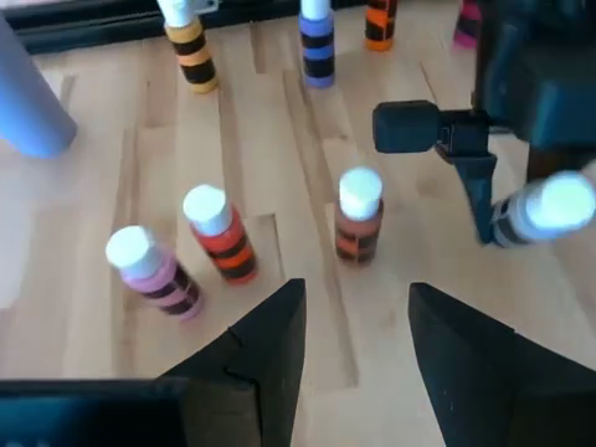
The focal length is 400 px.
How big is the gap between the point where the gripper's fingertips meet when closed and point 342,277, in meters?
0.22

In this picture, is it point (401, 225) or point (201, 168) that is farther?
point (201, 168)

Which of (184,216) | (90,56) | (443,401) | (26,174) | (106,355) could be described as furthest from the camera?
(90,56)

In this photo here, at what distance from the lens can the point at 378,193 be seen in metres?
0.25

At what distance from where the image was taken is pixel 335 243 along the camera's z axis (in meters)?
0.34

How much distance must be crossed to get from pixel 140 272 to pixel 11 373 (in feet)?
0.53

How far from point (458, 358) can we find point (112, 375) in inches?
11.73

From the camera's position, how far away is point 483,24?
23.1cm

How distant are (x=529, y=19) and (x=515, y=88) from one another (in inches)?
1.56

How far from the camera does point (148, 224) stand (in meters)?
0.37

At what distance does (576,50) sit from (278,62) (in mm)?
325

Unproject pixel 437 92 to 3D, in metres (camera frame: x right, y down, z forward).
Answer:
(0.148, -0.138, 0.417)

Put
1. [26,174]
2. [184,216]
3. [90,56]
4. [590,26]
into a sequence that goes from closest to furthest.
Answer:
[590,26] → [184,216] → [26,174] → [90,56]

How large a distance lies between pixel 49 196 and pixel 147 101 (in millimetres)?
139

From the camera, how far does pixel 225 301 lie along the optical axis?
0.33 metres

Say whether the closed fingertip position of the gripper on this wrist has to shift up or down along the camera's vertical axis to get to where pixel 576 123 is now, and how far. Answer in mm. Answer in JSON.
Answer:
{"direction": "up", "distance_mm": 67}

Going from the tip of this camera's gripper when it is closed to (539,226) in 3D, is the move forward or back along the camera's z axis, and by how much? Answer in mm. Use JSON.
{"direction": "forward", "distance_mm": 101}

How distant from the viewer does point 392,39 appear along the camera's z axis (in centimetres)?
44.9

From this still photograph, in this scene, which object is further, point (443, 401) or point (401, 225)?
point (401, 225)

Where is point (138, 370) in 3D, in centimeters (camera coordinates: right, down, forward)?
(-11.8, 11.0, 30.4)

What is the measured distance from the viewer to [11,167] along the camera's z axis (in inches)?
16.31

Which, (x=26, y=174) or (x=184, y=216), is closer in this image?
(x=184, y=216)

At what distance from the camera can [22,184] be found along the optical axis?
40.1 centimetres

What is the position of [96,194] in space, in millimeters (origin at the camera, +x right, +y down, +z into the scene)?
(-189, -27, 388)

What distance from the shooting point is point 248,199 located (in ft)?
1.22

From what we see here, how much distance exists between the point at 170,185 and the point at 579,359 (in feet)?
1.20

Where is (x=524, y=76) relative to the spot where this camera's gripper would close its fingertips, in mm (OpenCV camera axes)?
(99, -95, 90)
